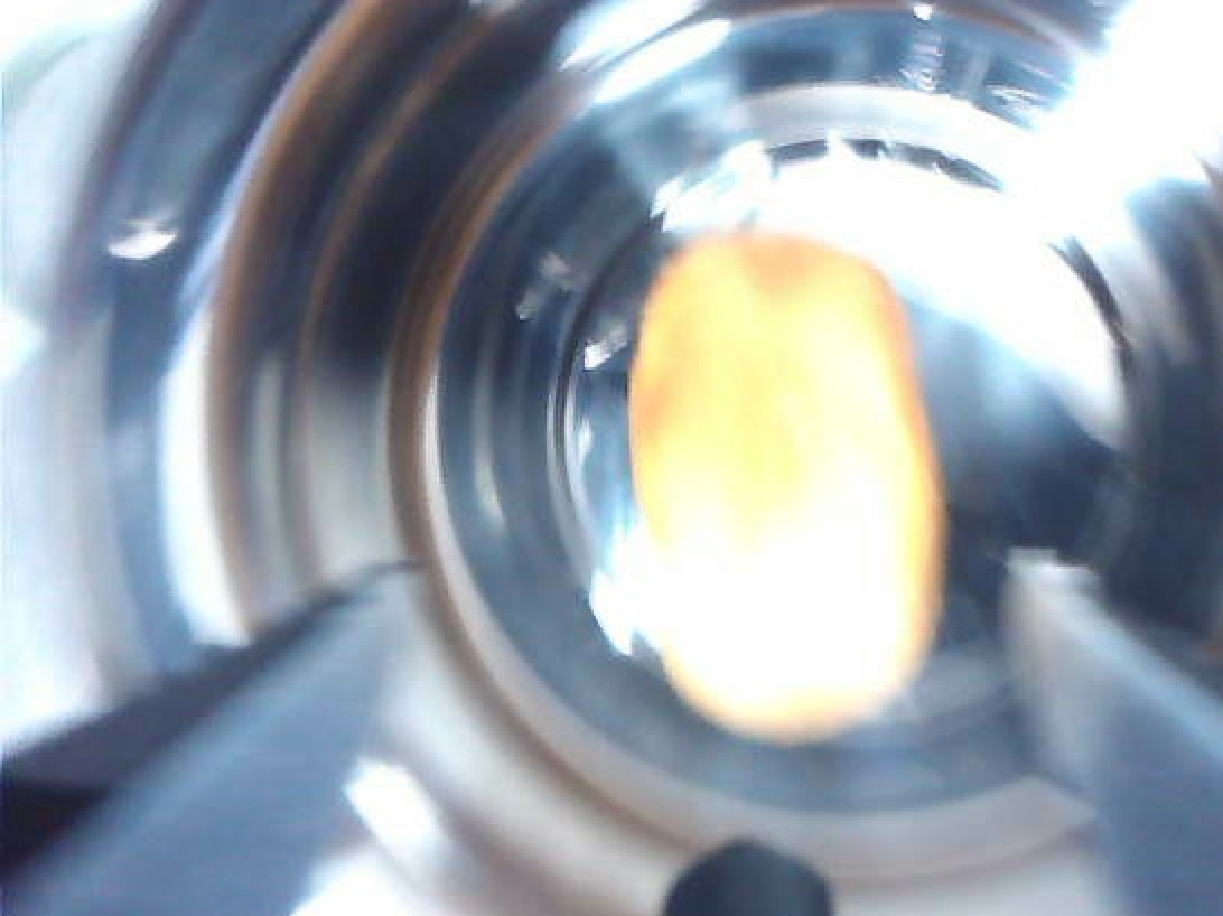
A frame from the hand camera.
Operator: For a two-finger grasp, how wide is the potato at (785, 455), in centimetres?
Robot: around 5.1 cm
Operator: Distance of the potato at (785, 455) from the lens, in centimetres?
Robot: around 16.3 cm
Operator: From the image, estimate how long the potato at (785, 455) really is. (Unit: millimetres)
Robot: around 86 mm
